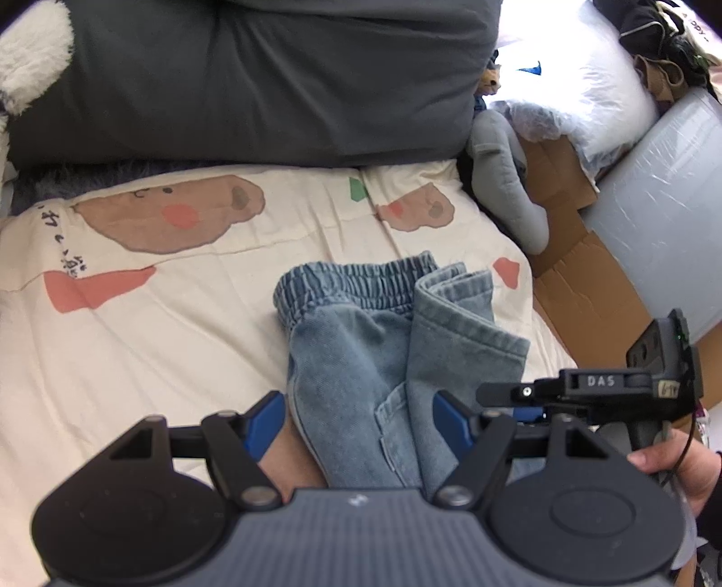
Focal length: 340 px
**Question:** Kindly provide the distance between the spot at pixel 482,137 and the spot at pixel 182,384. (Unit: mm)
**Answer:** approximately 601 millimeters

**Question:** Let me know the depth of the spot at pixel 179,140. (Unit: mm)
**Answer:** approximately 284 millimeters

**Question:** What's the range from the camera to the spot at pixel 372,74 (mm)?
**Answer:** approximately 351 millimeters

**Question:** I want to know how far the spot at pixel 474,246 is from the camera. (Unit: mm)
**Answer:** approximately 504 millimeters

**Question:** As seen in the photo, which lies farther from the camera: the spot at pixel 182,384 or the spot at pixel 489,309?
**Answer:** the spot at pixel 489,309

